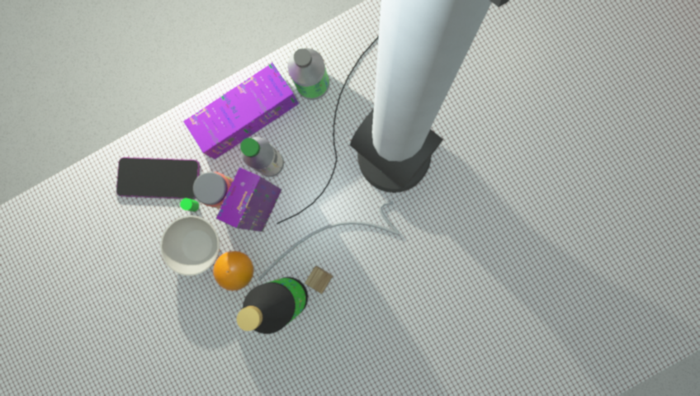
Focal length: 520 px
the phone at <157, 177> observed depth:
39.3 inches
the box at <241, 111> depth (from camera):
36.9 inches
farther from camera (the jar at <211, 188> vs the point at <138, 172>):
the point at <138, 172>
